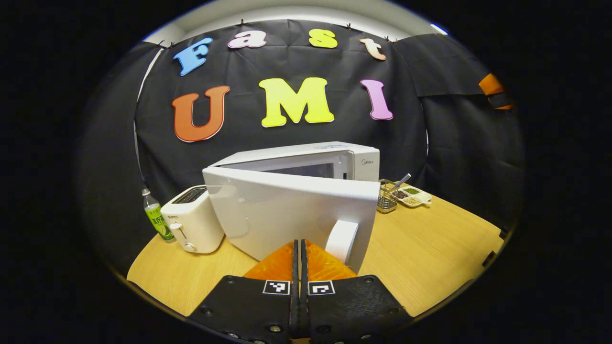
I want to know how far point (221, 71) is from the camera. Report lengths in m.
0.494 m.
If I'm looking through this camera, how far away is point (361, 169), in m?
0.318 m.
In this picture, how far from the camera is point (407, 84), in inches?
25.2 in.
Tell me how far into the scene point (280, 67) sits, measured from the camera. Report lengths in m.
0.571 m.
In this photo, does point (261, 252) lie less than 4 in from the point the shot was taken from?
No.
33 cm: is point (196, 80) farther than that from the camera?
Yes.
